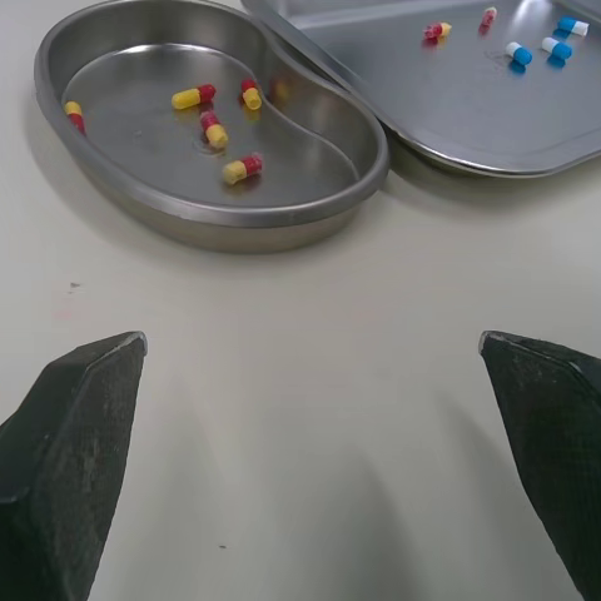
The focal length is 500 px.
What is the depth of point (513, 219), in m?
0.213
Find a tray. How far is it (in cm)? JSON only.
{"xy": [117, 59], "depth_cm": 26.1}
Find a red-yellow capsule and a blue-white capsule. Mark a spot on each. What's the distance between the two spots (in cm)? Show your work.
Red-yellow capsule: at (239, 169), depth: about 20.5 cm
Blue-white capsule: at (520, 55), depth: about 30.7 cm
Gap in the image plane: about 19.5 cm
Depth gap = 30.7 - 20.5 = 10.2 cm
Straight-line distance = sqrt(gap in the image plane^2 + depth gap^2) = sqrt(19.5^2 + 10.2^2) = 22.0 cm
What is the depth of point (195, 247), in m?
0.186
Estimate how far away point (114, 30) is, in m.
0.260
